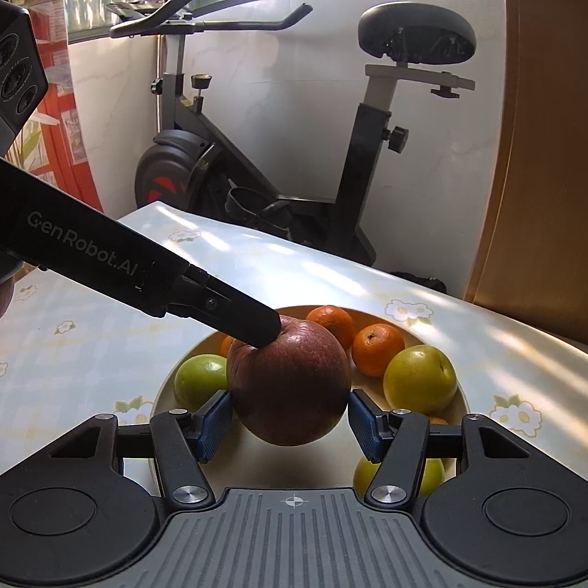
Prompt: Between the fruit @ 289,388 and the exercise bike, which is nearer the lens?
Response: the fruit

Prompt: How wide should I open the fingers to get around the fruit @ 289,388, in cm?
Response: about 5.1 centimeters

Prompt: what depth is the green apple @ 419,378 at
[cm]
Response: about 18.4 centimeters

